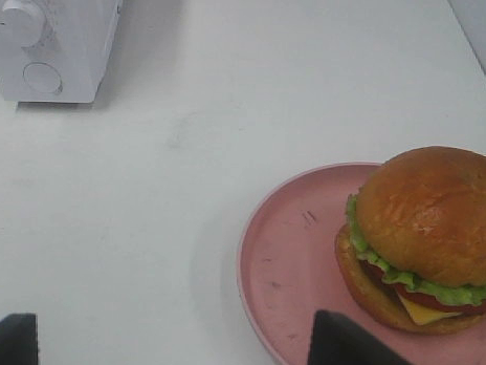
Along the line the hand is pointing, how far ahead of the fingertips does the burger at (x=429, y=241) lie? 6.3 inches.
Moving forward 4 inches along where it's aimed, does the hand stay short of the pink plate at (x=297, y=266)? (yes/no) Yes.
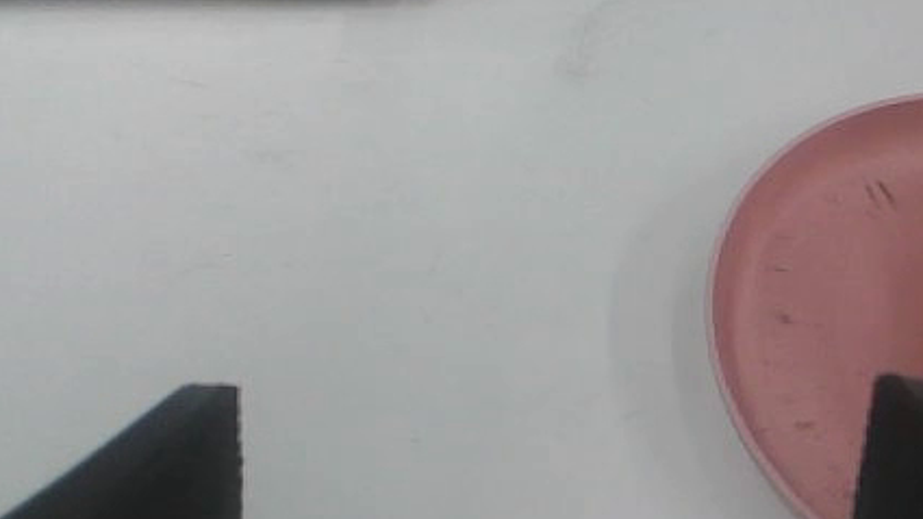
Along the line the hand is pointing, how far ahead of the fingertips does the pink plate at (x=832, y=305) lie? 10.0 inches.
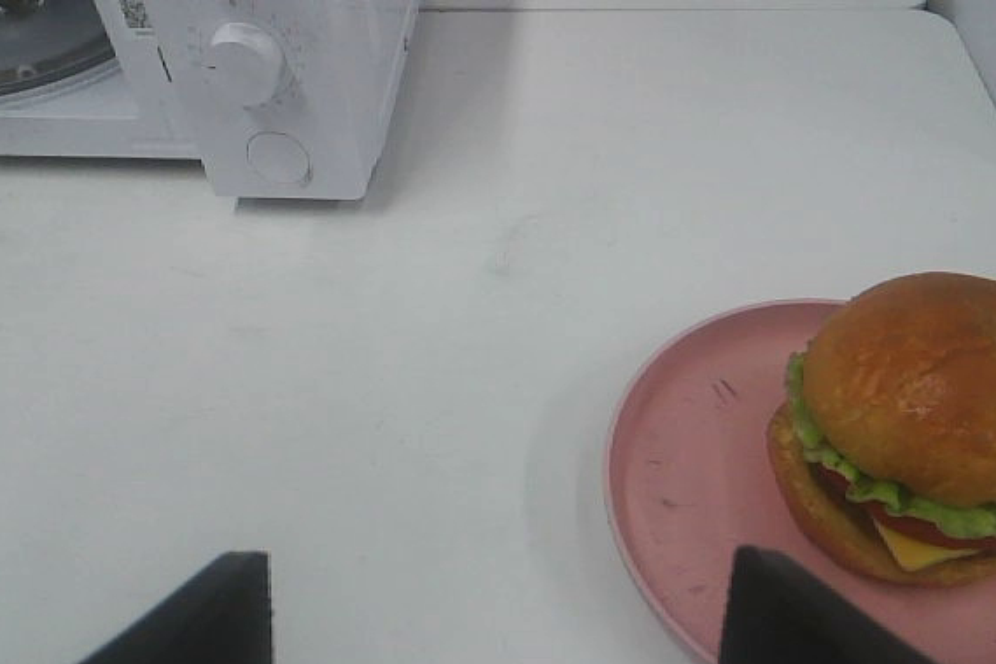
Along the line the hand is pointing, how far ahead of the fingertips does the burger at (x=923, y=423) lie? 6.3 inches.
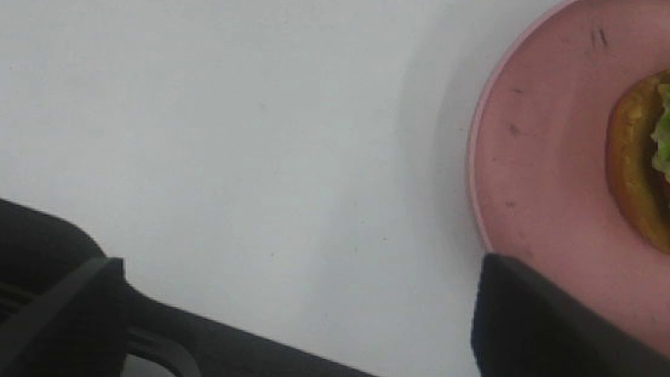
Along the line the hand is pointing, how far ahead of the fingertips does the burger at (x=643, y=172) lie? 6.8 inches.
